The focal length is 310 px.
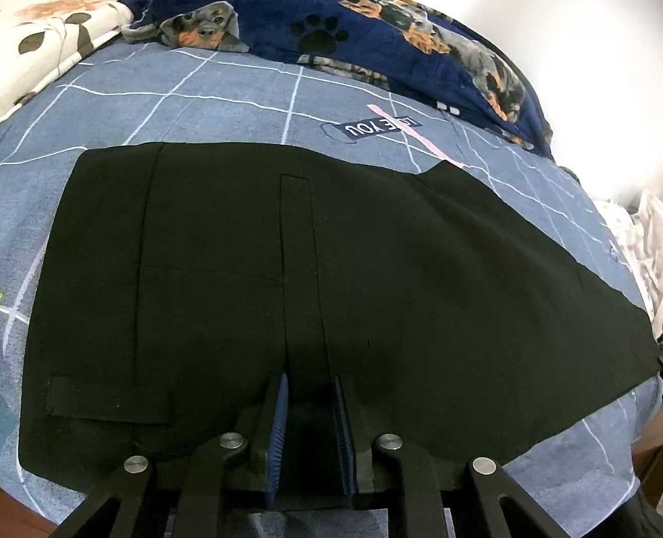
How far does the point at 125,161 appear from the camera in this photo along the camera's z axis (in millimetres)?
124

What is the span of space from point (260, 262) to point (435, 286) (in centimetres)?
9.6

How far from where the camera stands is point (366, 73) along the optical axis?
38.7 cm

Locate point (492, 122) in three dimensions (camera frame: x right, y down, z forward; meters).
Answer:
(0.296, -0.273, 0.468)

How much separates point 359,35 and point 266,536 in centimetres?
51.3

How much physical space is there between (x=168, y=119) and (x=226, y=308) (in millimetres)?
201

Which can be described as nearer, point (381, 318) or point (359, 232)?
point (381, 318)

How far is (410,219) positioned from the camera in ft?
0.612

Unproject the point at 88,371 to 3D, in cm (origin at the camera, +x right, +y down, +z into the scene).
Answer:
(-8.7, 3.5, 8.2)

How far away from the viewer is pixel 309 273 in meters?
0.138

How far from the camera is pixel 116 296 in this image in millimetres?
98

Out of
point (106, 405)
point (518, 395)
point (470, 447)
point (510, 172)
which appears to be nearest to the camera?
point (106, 405)

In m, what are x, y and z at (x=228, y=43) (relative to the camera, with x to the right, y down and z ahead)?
(-0.136, -0.327, 0.338)

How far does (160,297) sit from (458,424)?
144 millimetres

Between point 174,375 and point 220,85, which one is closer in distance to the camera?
point 174,375

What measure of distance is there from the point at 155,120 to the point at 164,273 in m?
0.184

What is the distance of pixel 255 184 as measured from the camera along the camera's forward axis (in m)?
0.150

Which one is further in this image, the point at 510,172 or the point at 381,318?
the point at 510,172

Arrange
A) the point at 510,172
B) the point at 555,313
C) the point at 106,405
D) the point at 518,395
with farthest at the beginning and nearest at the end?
the point at 510,172 > the point at 555,313 > the point at 518,395 > the point at 106,405

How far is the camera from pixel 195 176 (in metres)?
0.137

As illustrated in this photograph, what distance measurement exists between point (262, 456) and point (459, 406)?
108 mm

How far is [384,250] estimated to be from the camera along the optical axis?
0.164 metres

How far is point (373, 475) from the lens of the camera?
0.064 m
